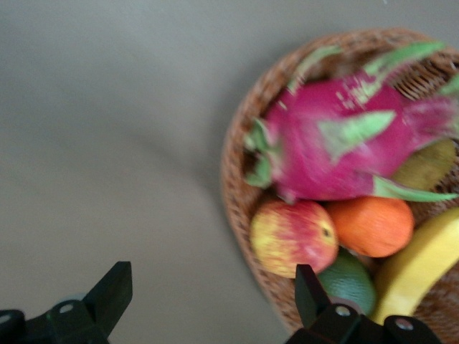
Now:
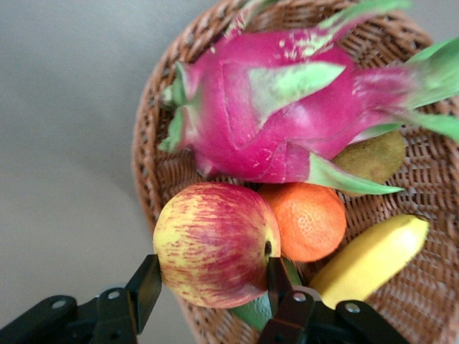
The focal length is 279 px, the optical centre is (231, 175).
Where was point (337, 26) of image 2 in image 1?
[383, 73]
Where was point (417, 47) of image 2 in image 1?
[457, 67]
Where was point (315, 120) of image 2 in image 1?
[375, 150]
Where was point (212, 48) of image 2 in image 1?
[283, 104]
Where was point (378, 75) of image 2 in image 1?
[424, 105]
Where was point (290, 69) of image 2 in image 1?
[352, 120]
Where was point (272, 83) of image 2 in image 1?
[339, 132]
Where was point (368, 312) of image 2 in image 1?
on the gripper
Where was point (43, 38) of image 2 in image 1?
[135, 104]
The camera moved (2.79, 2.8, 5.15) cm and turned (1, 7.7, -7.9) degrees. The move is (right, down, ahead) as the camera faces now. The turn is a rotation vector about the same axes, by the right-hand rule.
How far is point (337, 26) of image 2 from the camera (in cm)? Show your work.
Match in image 1: (383, 73)
Lens distortion: small
Corrected for the turn = (383, 73) rotated by (-1, -7.7, 7.9) degrees = (348, 103)
Parallax in y = 103 - 26 = 77 px
Pixels from centre = 103 - 175 = -72 px
Depth = (focal length · move down - pixels from centre · move ahead) / parallax = (279 · 2.8 - (-72) · 5.15) / 77 = (781.2 - (-370.8)) / 77 = 1152 / 77 = 15.0 cm
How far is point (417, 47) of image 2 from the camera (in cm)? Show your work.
Match in image 1: (457, 67)
Lens distortion: small
Corrected for the turn = (457, 67) rotated by (-1, -7.7, 7.9) degrees = (410, 109)
Parallax in y = 109 - 47 = 62 px
Pixels from centre = 109 - 175 = -66 px
Depth = (focal length · move down - pixels from centre · move ahead) / parallax = (279 · 2.8 - (-66) · 5.15) / 62 = (781.2 - (-339.9)) / 62 = 1121.1 / 62 = 18.1 cm
